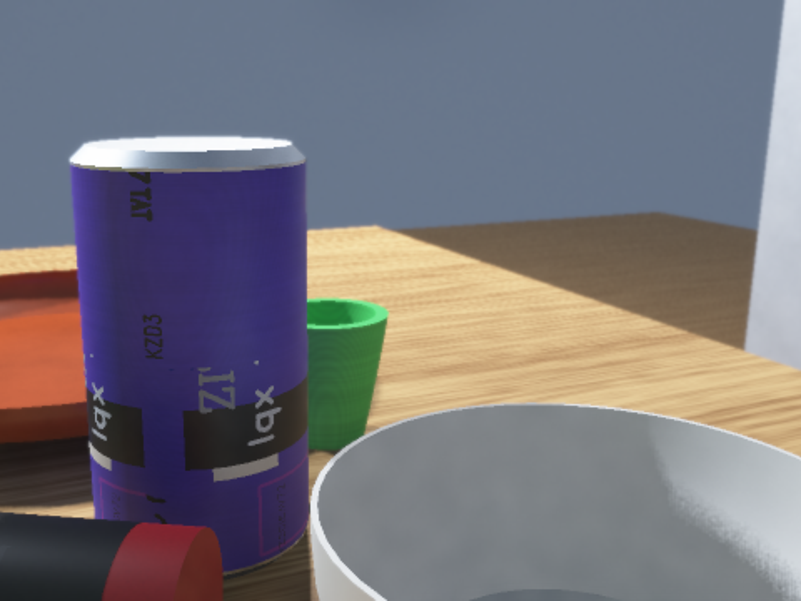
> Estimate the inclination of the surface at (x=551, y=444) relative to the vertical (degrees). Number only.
5
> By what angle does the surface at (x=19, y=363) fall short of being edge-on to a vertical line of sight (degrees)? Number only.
90
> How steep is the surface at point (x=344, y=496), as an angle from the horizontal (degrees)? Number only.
85
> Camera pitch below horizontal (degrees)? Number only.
14
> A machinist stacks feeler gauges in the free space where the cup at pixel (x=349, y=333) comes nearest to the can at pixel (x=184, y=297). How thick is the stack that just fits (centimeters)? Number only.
3.2
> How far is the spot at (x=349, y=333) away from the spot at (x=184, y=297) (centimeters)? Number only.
10.7
